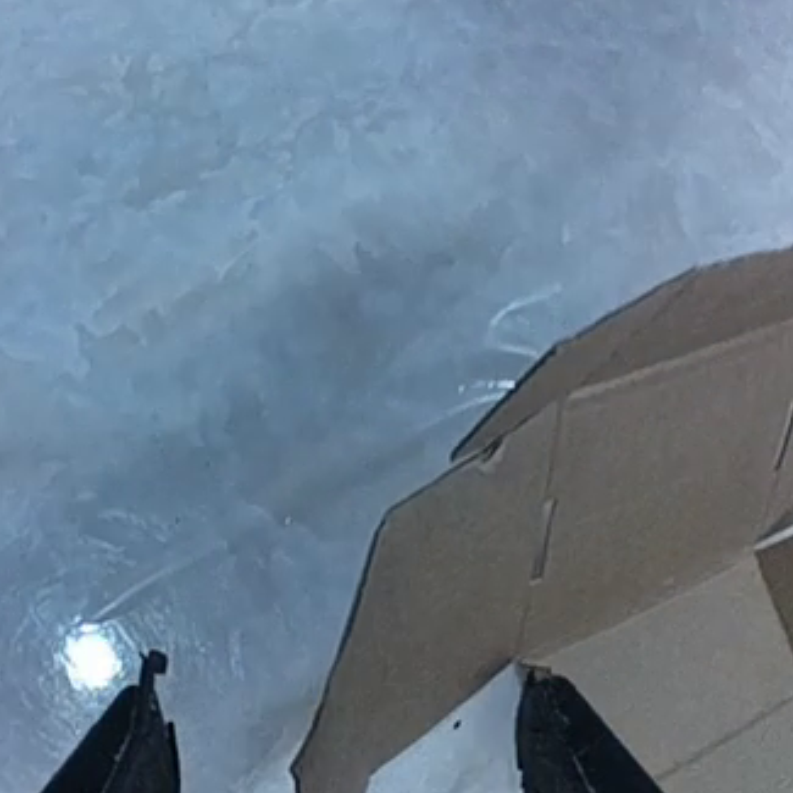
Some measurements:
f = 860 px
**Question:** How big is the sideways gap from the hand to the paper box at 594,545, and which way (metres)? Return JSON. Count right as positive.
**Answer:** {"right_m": 0.075}

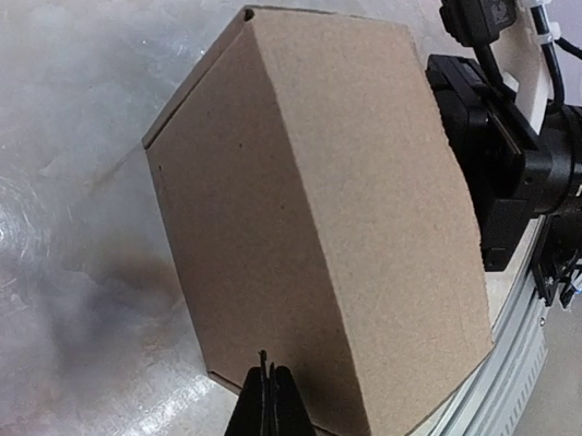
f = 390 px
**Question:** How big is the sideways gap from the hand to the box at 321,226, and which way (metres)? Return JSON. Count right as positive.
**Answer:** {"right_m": 0.011}

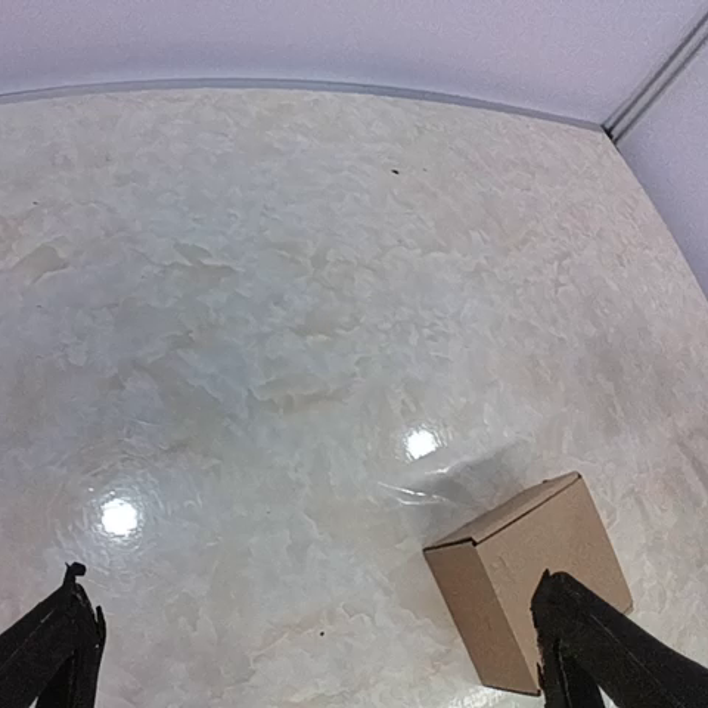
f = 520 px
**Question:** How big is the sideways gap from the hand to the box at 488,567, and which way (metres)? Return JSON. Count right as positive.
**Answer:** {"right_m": 0.101}

